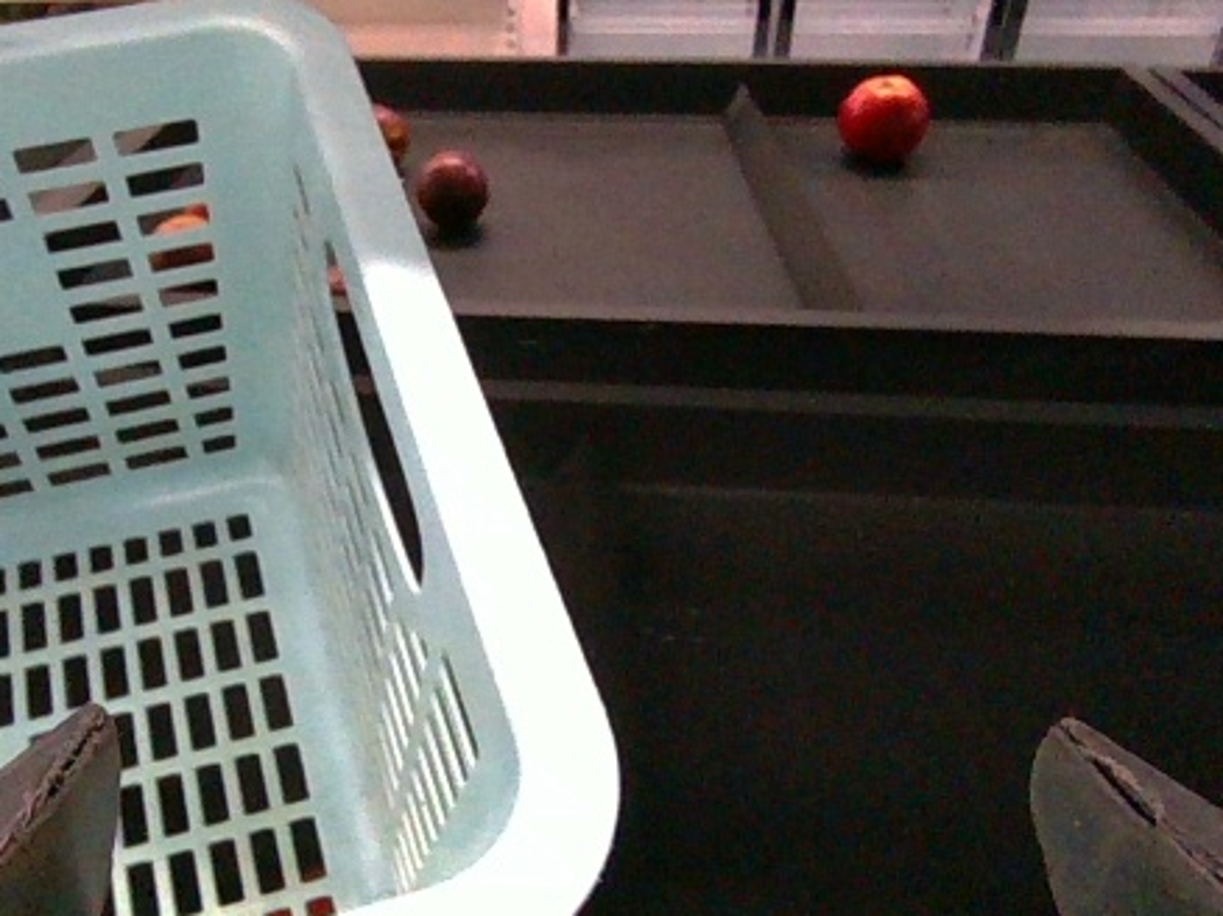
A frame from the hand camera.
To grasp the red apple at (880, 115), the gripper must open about 97 mm.
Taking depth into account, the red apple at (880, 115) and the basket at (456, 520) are 1110 mm apart.
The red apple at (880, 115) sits 1169 mm from the camera.
